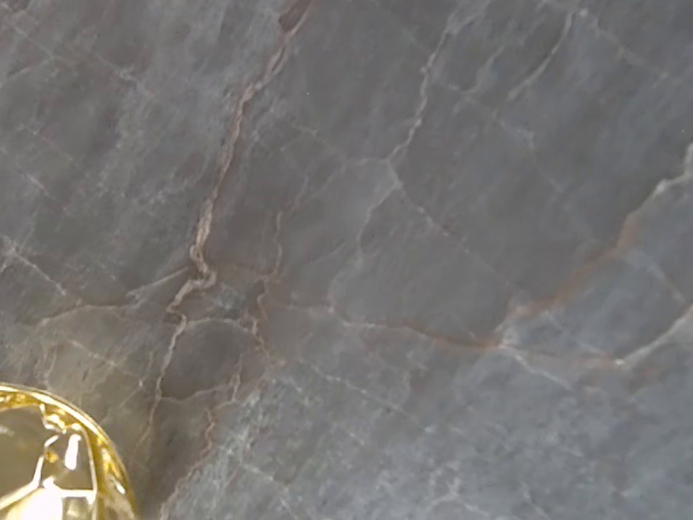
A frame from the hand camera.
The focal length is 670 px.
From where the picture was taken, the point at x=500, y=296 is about 15 cm away.
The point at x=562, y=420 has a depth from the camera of 15 cm.
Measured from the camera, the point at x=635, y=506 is 14 cm away.
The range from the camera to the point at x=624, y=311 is 15 cm.
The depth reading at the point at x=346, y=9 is 16 cm.
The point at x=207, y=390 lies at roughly 15 cm from the camera.
